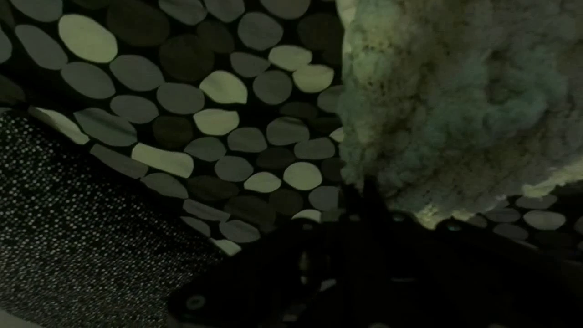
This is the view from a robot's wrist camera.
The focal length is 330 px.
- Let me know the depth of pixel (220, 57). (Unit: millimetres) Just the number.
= 344
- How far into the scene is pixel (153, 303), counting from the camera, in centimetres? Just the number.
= 64.0
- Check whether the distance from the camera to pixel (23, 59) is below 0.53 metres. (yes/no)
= Yes.
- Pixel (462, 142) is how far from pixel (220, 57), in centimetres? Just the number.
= 26.4
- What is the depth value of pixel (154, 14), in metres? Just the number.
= 0.314
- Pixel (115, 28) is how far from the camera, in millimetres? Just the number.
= 328
